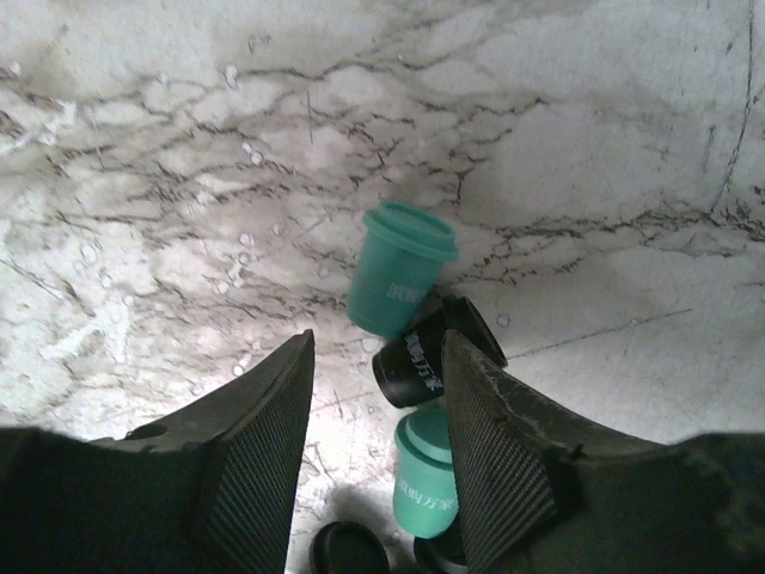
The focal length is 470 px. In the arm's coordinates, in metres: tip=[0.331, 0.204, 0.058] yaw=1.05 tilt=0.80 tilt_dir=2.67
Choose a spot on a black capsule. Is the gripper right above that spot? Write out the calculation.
Black capsule: at (418, 365)
Going straight down, the gripper lands at: (372, 333)
Offset right in the picture ≈ 0.017 m
Offset up in the picture ≈ -0.011 m
Picture right, in the arm's axes = (cos(yaw), sin(yaw)) = (cos(1.05), sin(1.05)) = (0.498, 0.867)
Picture up, in the arm's axes = (-sin(yaw), cos(yaw)) = (-0.867, 0.498)
Move = offset right · picture right + offset up · picture up = 0.017 · (0.498, 0.867) + (-0.011) · (-0.867, 0.498) = (0.018, 0.009) m
Target = tip + move = (0.331, 0.204) + (0.018, 0.009) = (0.349, 0.213) m
Distance to move = √(0.018² + 0.009²) = 0.02012 m
Lined up (within 0.02 m)? 0.02012 ≥ 0.02, so no
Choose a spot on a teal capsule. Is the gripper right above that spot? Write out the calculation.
Teal capsule: at (401, 285)
Going straight down, the gripper lands at: (372, 333)
Offset right in the picture ≈ 0.010 m
Offset up in the picture ≈ 0.018 m
Picture right, in the arm's axes = (cos(yaw), sin(yaw)) = (cos(1.05), sin(1.05)) = (0.498, 0.867)
Picture up, in the arm's axes = (-sin(yaw), cos(yaw)) = (-0.867, 0.498)
Move = offset right · picture right + offset up · picture up = 0.010 · (0.498, 0.867) + 0.018 · (-0.867, 0.498) = (-0.011, 0.018) m
Target = tip + move = (0.331, 0.204) + (-0.011, 0.018) = (0.320, 0.222) m
Distance to move = √((-0.011)² + 0.018²) = 0.021 m
Lined up (within 0.02 m)? 0.021 ≥ 0.02, so no
